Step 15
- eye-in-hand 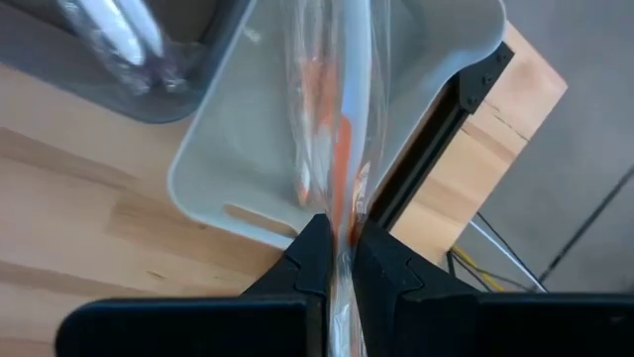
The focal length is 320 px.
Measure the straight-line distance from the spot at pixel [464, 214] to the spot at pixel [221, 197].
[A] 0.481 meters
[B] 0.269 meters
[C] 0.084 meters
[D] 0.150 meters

[B]

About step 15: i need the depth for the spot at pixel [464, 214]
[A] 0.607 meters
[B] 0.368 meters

[B]

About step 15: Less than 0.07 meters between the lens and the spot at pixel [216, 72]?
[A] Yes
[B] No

[B]

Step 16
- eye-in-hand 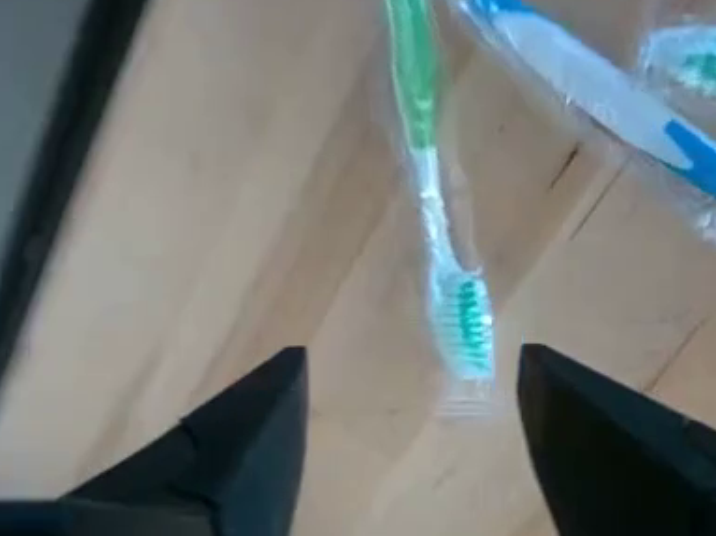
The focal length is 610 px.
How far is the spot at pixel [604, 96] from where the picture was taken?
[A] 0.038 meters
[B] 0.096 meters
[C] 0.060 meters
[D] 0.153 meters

[D]

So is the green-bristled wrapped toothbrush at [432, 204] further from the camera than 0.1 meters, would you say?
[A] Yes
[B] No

[A]

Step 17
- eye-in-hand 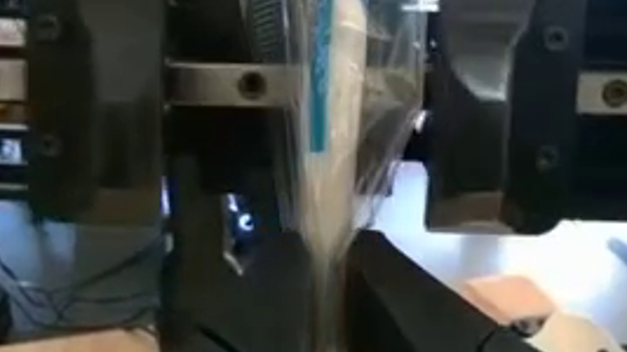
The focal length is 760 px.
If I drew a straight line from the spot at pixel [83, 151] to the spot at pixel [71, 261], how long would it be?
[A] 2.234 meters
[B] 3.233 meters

[A]

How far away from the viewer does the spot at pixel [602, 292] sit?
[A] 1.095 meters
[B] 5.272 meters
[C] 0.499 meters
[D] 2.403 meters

[D]

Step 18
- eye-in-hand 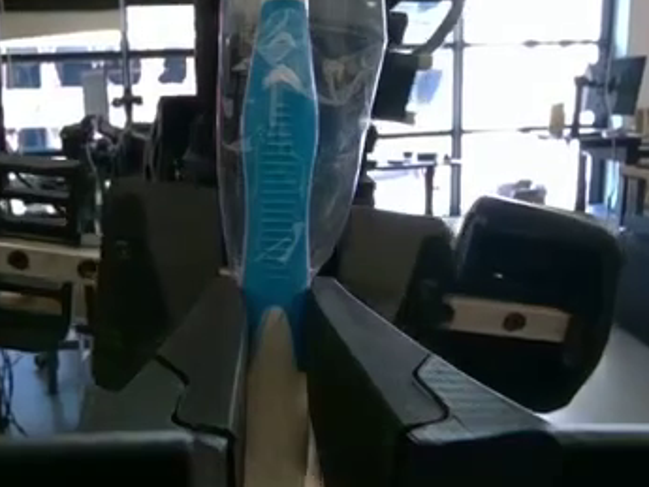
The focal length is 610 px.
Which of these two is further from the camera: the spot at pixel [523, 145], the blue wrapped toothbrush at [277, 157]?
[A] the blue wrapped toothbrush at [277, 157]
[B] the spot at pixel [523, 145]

[B]

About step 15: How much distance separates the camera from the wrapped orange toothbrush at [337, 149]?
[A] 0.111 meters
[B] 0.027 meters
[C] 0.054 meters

[A]

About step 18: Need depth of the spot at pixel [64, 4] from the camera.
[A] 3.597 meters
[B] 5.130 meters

[A]

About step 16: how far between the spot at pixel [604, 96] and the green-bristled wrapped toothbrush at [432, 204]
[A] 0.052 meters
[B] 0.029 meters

[A]

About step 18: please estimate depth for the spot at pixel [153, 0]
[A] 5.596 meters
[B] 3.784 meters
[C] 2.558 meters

[B]

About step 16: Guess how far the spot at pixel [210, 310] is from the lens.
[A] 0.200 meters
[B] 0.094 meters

[A]

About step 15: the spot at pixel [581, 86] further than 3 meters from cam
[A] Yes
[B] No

[B]

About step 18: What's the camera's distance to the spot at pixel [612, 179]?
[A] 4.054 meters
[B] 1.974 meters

[A]

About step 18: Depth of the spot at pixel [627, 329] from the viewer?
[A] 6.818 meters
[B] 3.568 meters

[B]

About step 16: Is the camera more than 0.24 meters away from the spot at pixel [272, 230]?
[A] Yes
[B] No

[B]

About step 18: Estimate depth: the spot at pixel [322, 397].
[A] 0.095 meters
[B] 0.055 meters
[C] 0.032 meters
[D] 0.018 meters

[A]

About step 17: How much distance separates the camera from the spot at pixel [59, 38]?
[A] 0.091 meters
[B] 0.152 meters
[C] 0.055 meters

[B]

